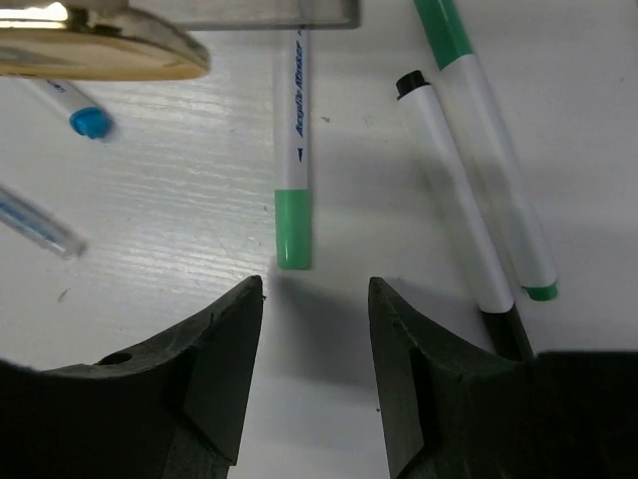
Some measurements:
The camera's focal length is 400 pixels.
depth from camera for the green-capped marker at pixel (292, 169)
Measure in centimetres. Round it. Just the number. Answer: 16
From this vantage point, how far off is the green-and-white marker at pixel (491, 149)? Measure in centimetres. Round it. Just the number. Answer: 15
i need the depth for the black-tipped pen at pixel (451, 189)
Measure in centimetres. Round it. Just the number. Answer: 15
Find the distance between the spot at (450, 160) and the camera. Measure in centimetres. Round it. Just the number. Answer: 15
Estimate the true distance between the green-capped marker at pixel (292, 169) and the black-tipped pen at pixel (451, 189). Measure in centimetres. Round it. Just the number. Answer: 6
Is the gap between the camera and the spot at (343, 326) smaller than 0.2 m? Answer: yes
